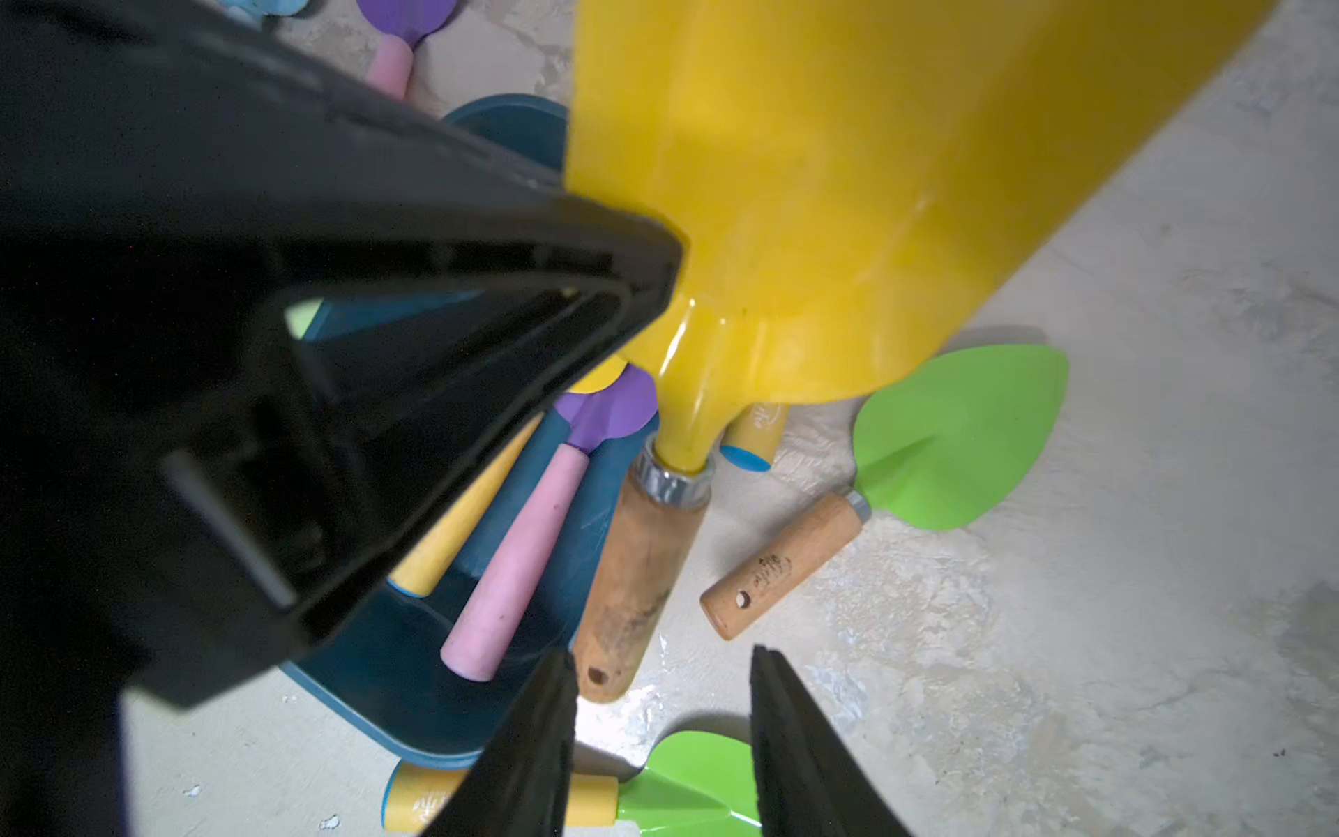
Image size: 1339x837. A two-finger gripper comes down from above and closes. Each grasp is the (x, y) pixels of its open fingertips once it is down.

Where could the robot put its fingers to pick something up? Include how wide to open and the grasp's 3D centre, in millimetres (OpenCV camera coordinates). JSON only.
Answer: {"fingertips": [[763, 510], [816, 593]], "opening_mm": 44, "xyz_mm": [63, 62, 229]}

